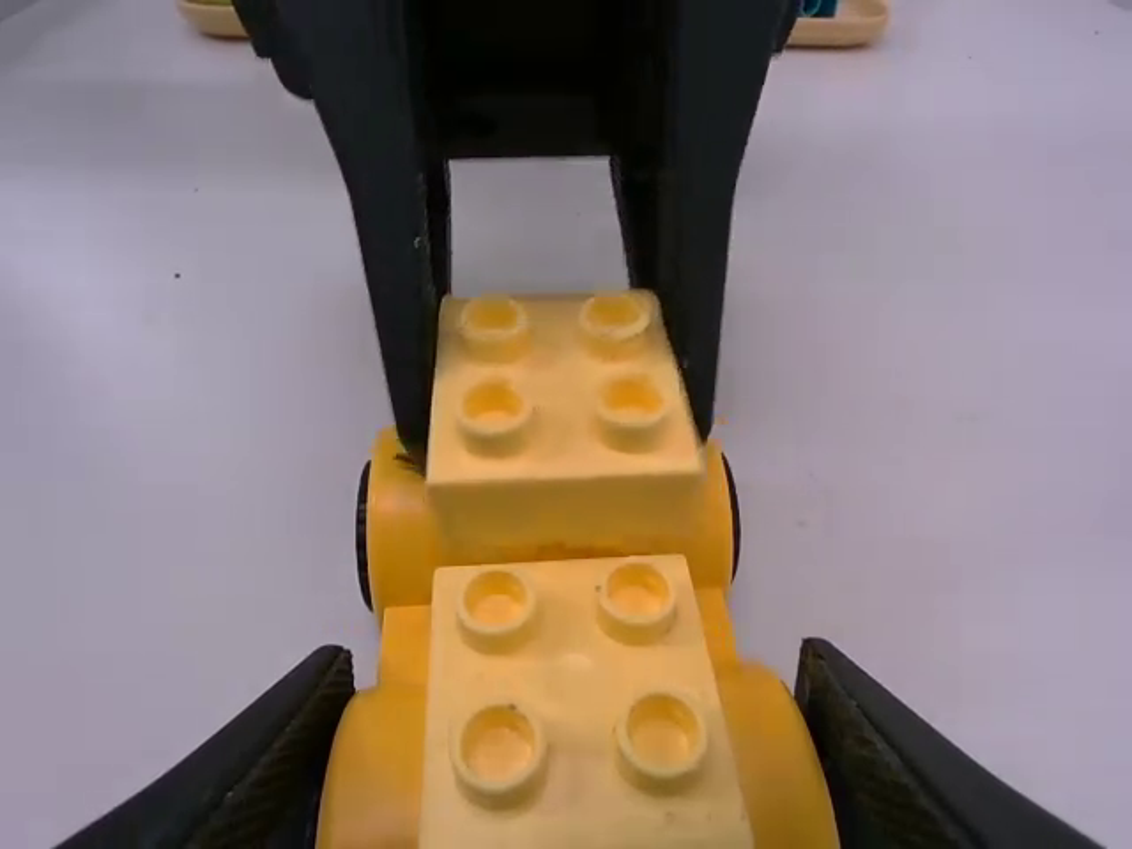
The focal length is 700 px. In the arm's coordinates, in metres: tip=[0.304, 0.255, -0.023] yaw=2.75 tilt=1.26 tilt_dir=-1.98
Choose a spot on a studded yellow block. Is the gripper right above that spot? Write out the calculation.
Studded yellow block: pixel (577, 688)
Spot straight below the gripper: (573, 686)
Gap right in the picture ~ 0.000 m
Gap up in the picture ~ -0.011 m
Picture right, in the arm's axes = (cos(yaw), sin(yaw)) = (cos(2.75), sin(2.75)) = (-0.924, 0.382)
Picture up, in the arm's axes = (-sin(yaw), cos(yaw)) = (-0.382, -0.924)
Move = gap right * picture right + gap up * picture up = 0.000 * (-0.924, 0.382) + (-0.011) * (-0.382, -0.924) = (0.004, 0.010) m
New position = tip + move = (0.304, 0.255) + (0.004, 0.010) = (0.308, 0.265) m
Distance to move = sqrt(0.004**2 + 0.010**2) = 0.011 m
Lined up (within 0.02 m)? 0.011 < 0.02, so yes
